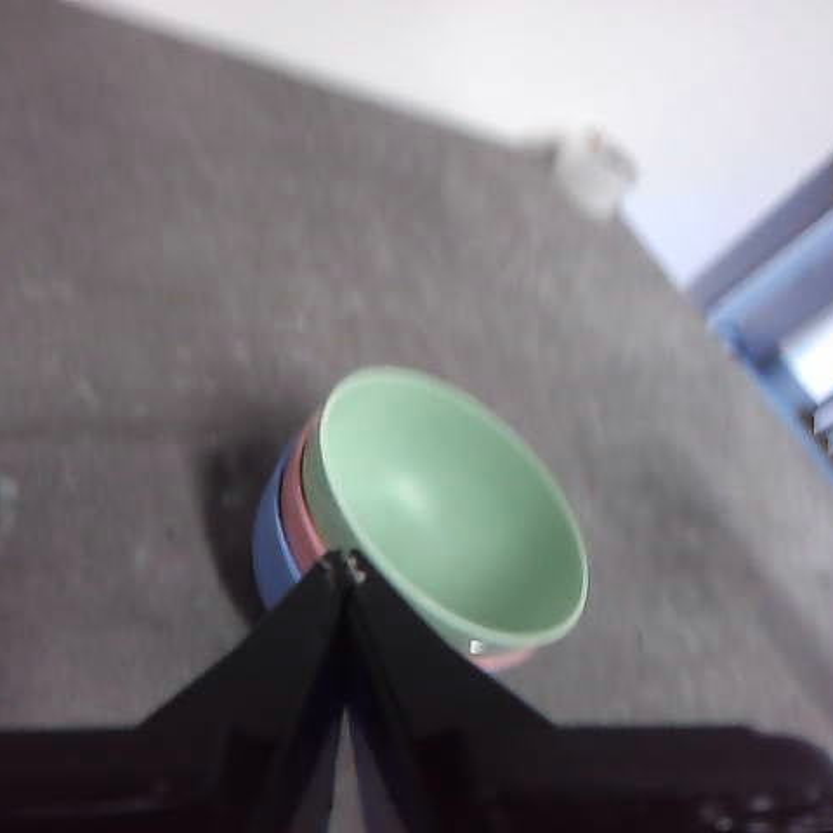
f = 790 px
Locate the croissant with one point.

no croissant in this image

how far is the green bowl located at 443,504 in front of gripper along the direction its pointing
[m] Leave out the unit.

0.280

